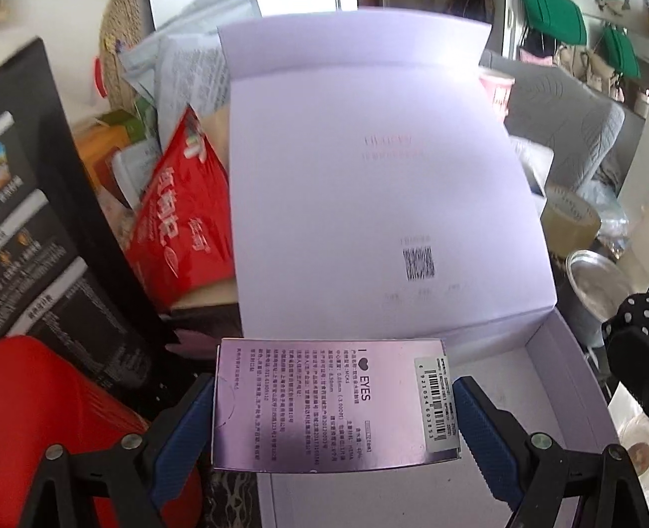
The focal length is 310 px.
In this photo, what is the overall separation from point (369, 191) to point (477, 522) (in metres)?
0.232

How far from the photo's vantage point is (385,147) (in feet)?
0.653

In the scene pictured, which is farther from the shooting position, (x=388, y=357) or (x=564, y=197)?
(x=564, y=197)

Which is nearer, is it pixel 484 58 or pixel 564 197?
pixel 564 197

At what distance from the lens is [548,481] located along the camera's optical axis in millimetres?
44

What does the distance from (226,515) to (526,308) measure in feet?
0.832

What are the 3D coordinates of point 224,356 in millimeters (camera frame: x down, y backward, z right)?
(33, -103, -37)

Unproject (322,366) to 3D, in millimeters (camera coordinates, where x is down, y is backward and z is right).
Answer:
(36, -104, -1)

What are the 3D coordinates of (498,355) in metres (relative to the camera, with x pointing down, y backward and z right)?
(0.072, -0.212, 0.142)

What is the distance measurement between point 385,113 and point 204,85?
191 mm

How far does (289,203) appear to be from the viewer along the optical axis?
0.189 meters

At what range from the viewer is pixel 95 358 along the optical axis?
151 millimetres

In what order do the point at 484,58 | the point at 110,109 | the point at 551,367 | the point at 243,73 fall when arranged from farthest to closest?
the point at 484,58
the point at 110,109
the point at 243,73
the point at 551,367

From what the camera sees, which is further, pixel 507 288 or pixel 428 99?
pixel 428 99

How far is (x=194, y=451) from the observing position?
0.257 feet

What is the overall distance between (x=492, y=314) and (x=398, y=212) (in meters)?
0.091

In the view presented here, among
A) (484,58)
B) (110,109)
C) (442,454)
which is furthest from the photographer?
(484,58)

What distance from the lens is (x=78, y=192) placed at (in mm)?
127

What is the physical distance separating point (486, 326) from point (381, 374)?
11.6cm

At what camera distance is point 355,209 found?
0.619 ft

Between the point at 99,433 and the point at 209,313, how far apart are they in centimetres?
11.9

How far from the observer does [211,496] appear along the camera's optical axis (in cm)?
15.8

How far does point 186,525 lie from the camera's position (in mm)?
128
